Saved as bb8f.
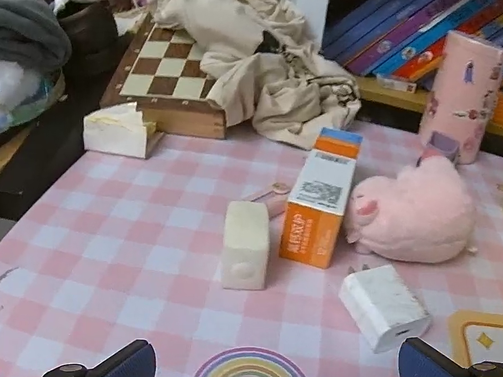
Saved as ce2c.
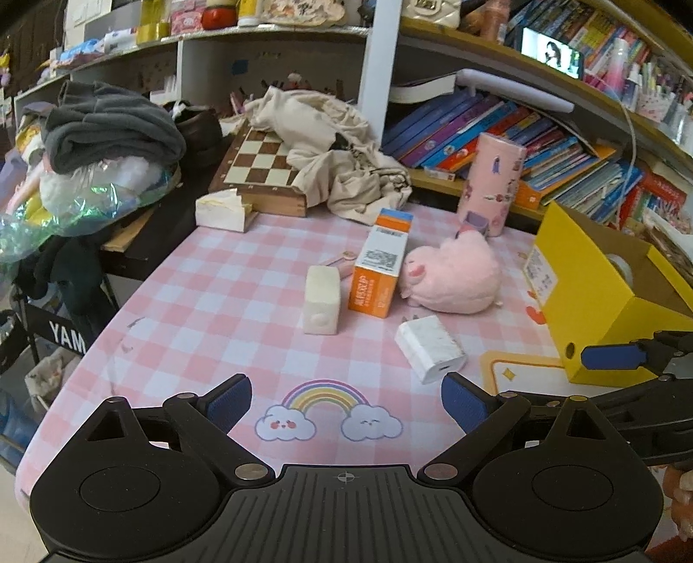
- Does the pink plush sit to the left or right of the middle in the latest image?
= right
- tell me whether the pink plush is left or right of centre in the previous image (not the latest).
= right
